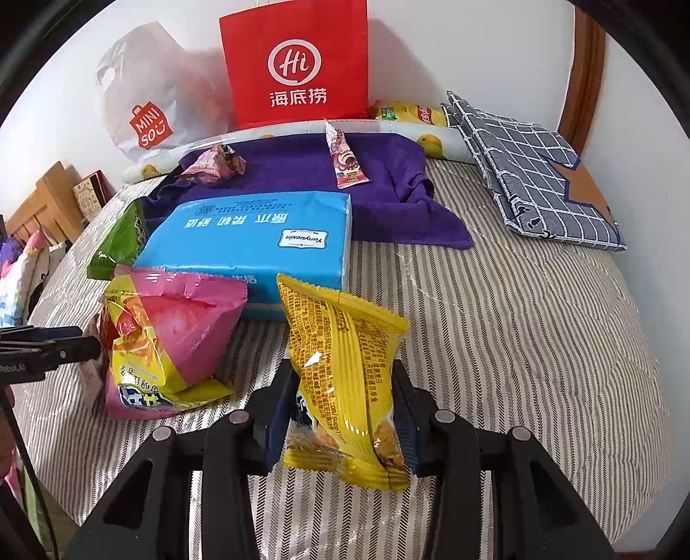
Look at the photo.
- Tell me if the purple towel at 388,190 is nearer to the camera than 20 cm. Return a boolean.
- false
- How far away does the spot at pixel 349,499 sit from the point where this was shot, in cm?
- about 11 cm
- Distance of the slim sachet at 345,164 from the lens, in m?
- about 0.29 m
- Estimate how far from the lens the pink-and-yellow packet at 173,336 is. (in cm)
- about 12 cm
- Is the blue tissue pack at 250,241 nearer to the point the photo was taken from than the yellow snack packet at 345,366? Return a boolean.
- false
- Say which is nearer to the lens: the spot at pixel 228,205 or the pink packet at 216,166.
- the spot at pixel 228,205
